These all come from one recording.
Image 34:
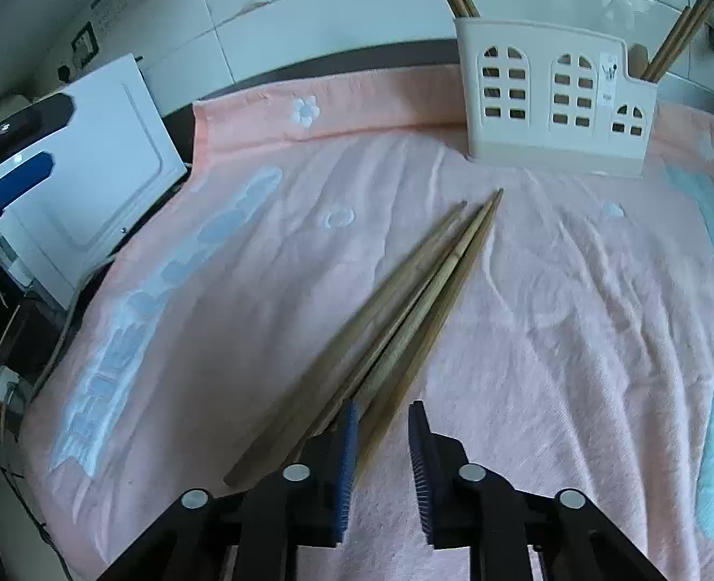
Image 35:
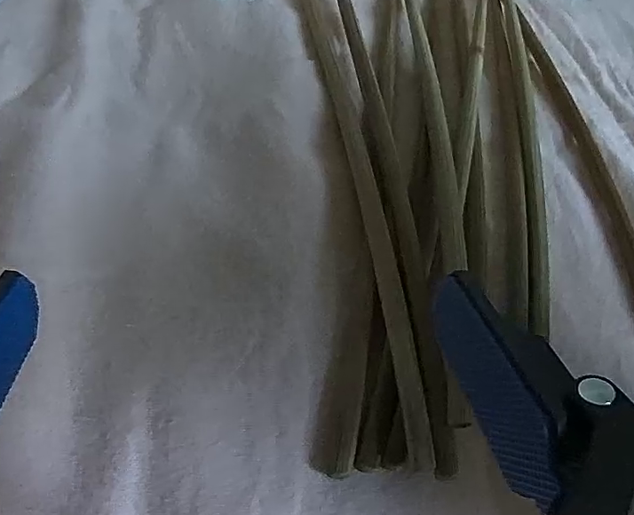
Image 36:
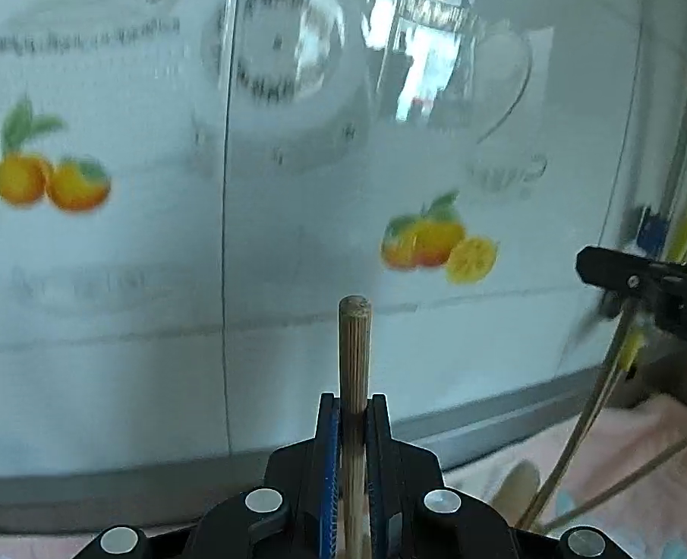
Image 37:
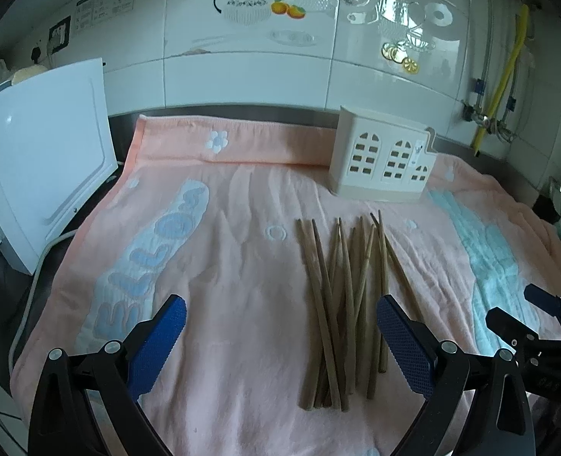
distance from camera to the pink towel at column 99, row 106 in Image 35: 18.2 centimetres
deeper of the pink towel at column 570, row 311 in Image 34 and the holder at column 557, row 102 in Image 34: the holder
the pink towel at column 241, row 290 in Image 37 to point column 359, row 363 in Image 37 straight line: 13.5 centimetres
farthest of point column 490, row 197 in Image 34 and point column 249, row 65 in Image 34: point column 249, row 65 in Image 34
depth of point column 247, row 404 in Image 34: 16.5 centimetres
